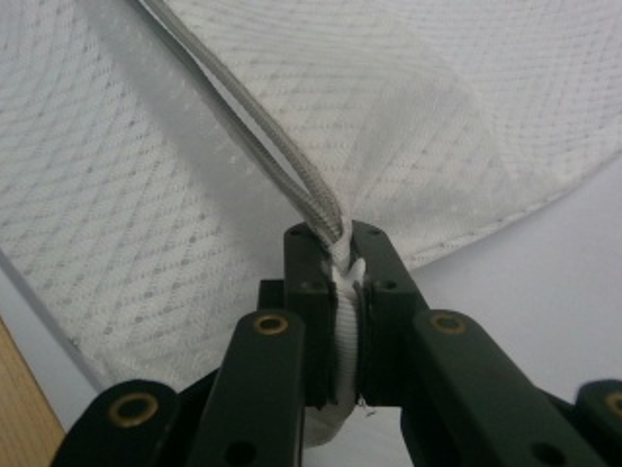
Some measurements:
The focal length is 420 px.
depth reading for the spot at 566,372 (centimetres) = 14.2
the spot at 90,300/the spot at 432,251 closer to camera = spot at 90,300
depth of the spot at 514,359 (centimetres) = 14.2
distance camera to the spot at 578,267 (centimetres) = 15.7
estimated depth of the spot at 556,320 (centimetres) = 14.8
